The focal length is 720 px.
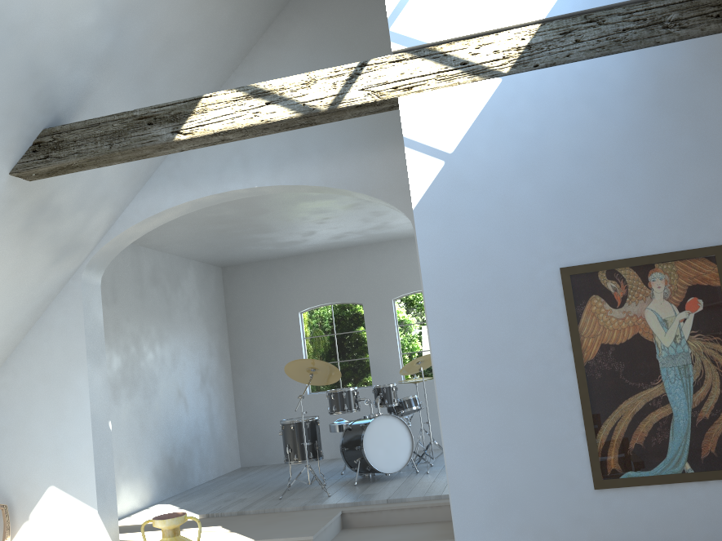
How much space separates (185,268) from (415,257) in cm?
316

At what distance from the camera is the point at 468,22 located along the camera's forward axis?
3732 millimetres

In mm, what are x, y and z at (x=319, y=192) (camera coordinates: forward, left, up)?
(5390, 310, 583)

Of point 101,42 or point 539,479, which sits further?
point 101,42

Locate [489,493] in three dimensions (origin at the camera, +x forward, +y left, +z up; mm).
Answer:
(3467, -618, -1069)

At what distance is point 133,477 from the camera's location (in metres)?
7.65

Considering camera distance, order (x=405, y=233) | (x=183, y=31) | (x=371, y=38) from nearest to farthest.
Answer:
(x=183, y=31)
(x=371, y=38)
(x=405, y=233)

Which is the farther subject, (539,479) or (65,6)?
(65,6)

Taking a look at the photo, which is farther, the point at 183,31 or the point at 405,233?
the point at 405,233

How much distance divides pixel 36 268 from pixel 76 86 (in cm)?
151

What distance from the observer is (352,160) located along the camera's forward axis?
513 centimetres

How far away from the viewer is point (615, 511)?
11.0ft

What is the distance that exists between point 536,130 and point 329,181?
1896mm

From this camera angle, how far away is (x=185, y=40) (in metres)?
4.72

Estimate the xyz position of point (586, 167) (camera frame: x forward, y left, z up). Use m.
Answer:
(3.53, -1.10, 0.50)

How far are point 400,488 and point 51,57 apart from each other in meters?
5.02

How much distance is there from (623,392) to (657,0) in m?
1.91

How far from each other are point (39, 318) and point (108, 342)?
6.78 feet

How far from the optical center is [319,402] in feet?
33.7

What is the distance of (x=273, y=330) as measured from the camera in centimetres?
1054

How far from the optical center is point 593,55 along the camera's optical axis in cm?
359

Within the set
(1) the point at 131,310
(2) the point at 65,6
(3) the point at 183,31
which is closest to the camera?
(2) the point at 65,6

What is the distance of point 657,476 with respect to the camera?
10.8ft
